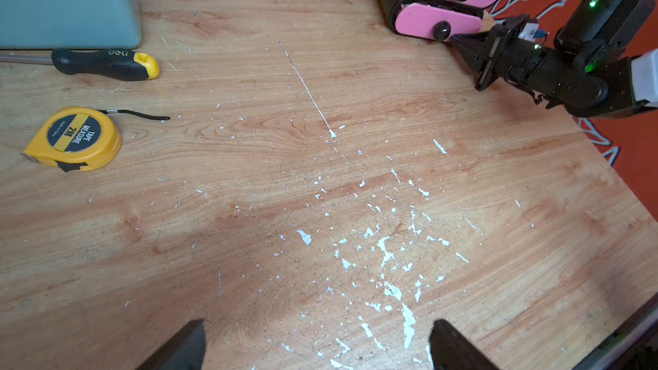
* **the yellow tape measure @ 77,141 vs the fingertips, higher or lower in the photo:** higher
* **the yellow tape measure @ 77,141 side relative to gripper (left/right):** left
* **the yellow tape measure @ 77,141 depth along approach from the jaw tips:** 6 in
